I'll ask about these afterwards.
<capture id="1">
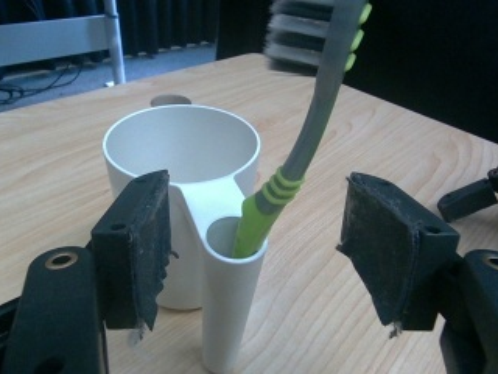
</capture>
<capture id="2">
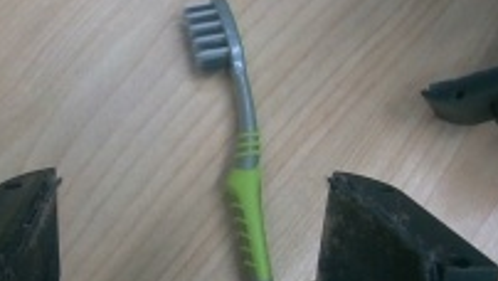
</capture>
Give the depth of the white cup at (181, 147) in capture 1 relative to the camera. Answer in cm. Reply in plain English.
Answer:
Around 20.6cm.
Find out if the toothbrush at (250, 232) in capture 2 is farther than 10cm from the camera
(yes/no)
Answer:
Yes
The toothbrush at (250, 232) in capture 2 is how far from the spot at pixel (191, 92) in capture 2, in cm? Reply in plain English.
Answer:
Around 5.8cm, point to point.
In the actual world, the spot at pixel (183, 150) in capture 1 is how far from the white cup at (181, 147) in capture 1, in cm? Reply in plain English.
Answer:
approx 0.2cm
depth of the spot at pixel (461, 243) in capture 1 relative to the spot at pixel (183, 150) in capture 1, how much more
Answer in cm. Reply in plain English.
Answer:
The gap is 6.4cm.
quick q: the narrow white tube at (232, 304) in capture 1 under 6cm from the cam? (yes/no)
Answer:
No
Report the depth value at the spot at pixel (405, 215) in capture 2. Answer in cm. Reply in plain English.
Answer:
I'd say 9.1cm.
